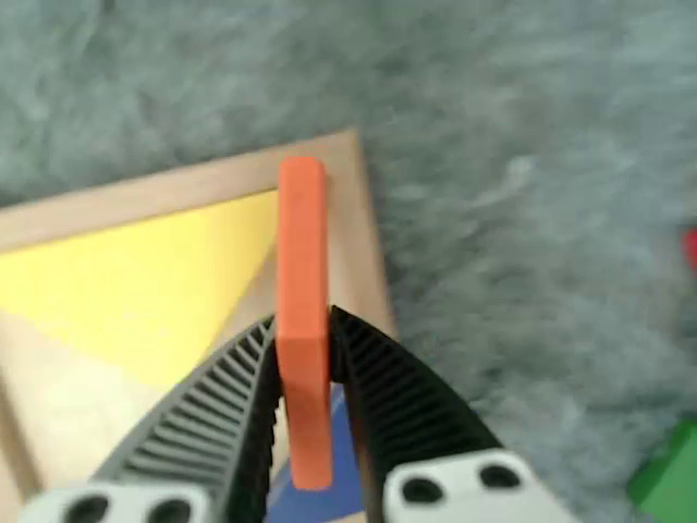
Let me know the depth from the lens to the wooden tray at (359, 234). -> Approx. 0.138 m
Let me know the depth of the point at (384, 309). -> Approx. 0.144 m
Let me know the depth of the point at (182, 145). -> Approx. 0.137 m
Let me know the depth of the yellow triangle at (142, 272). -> Approx. 0.132 m
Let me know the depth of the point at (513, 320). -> Approx. 0.158 m
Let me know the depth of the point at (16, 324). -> Approx. 0.135 m
